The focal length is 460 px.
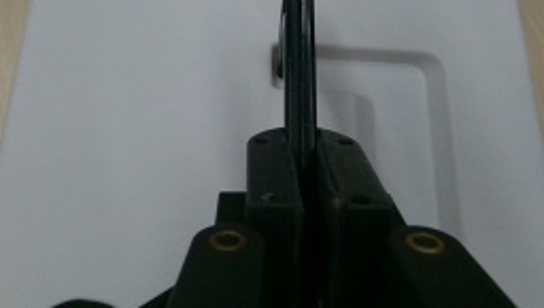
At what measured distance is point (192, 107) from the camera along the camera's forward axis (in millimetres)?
136

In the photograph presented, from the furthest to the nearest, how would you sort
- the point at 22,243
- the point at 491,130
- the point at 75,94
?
1. the point at 491,130
2. the point at 75,94
3. the point at 22,243

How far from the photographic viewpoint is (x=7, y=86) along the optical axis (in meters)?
0.201

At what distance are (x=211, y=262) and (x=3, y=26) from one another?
0.656 feet

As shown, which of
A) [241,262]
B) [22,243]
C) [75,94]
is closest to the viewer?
[241,262]

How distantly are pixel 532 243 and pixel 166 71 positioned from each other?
12.1 cm

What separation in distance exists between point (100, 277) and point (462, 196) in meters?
0.105

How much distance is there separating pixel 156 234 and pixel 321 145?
0.162 feet

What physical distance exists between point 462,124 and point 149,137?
101 millimetres

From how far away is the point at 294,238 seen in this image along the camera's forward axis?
0.076 metres

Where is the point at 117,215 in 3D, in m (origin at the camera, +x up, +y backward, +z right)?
(-0.016, -0.117, -0.039)

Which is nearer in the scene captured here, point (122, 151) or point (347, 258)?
point (347, 258)

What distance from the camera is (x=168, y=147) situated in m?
0.129

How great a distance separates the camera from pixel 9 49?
0.205 m

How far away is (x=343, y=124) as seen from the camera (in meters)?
0.153

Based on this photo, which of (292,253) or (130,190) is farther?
(130,190)

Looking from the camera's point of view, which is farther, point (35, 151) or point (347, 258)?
point (35, 151)

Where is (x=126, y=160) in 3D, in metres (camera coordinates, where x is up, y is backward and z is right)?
(-0.002, -0.125, -0.040)

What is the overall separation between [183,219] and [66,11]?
8.1 centimetres

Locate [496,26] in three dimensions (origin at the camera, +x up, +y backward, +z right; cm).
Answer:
(4.7, -17.0, 8.2)

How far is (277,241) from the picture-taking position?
76mm

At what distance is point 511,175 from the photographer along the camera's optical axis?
0.150 m

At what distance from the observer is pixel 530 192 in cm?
14.8
